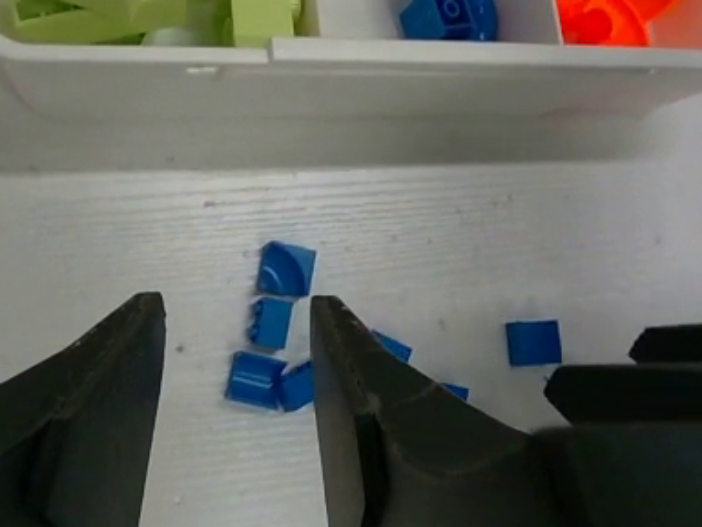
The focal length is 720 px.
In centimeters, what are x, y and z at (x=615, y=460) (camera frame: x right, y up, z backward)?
(1.2, -0.9, -3.5)

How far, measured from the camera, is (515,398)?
0.869ft

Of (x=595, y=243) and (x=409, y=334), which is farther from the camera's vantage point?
(x=595, y=243)

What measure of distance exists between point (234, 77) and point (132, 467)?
0.119m

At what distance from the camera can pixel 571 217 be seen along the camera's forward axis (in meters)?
0.287

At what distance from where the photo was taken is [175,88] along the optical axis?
0.201 meters

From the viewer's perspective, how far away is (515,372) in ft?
0.875

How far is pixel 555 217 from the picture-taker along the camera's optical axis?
284 mm

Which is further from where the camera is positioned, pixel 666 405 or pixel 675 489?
pixel 666 405

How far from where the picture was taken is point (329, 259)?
248 mm

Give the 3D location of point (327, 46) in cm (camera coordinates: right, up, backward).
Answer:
(-0.7, 5.8, -18.9)

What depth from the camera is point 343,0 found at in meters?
0.261

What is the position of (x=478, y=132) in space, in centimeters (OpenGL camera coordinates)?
(4.8, 5.0, -27.7)

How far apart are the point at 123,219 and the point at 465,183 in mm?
127

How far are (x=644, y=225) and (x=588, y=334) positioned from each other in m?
0.054

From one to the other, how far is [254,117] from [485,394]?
0.417 feet

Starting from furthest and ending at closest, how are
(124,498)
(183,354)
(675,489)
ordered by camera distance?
(183,354) → (124,498) → (675,489)

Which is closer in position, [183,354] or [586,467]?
[586,467]

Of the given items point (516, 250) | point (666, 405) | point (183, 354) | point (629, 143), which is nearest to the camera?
point (666, 405)

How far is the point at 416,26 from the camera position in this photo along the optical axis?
0.253m

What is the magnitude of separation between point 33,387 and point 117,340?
0.072ft

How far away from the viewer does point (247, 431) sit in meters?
0.228

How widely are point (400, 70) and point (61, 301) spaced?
0.124m
